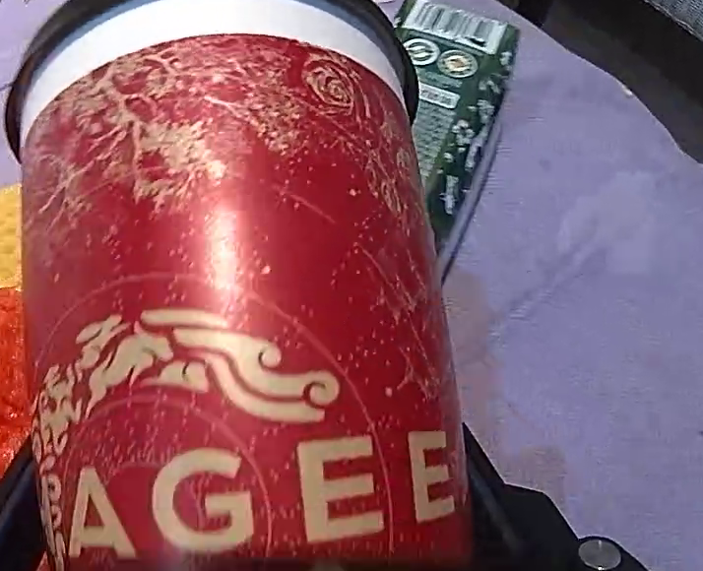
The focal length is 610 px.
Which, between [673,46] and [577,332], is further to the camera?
[673,46]

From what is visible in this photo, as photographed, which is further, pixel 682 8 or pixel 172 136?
pixel 682 8

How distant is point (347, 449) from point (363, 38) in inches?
2.95

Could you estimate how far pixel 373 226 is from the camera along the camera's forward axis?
91 mm

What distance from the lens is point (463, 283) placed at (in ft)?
0.652

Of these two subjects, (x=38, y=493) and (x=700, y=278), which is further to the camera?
(x=700, y=278)

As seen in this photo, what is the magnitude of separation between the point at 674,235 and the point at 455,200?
97 mm

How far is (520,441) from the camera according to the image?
17.5cm

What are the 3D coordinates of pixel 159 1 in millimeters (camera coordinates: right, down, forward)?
(-32, -50, 93)

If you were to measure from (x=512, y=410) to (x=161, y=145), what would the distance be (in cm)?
13.7

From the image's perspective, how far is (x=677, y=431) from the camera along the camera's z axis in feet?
0.573

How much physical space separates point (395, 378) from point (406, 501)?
0.056ft

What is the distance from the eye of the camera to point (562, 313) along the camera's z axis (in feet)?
0.638

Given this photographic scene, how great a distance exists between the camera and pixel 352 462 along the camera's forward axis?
0.247ft

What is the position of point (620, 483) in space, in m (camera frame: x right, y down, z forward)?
(0.085, 0.060, 0.169)

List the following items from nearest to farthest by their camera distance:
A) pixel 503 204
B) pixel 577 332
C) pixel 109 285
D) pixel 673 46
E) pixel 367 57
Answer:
pixel 109 285 < pixel 367 57 < pixel 577 332 < pixel 503 204 < pixel 673 46

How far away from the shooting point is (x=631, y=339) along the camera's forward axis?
189 mm

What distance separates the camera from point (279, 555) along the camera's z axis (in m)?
0.068

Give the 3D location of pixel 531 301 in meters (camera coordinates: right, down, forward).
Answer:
(0.060, 0.005, 0.196)

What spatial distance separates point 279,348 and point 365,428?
0.016 meters

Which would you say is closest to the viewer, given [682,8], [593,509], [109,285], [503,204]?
[109,285]

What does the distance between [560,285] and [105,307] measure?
161mm

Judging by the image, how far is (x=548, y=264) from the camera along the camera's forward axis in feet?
0.665
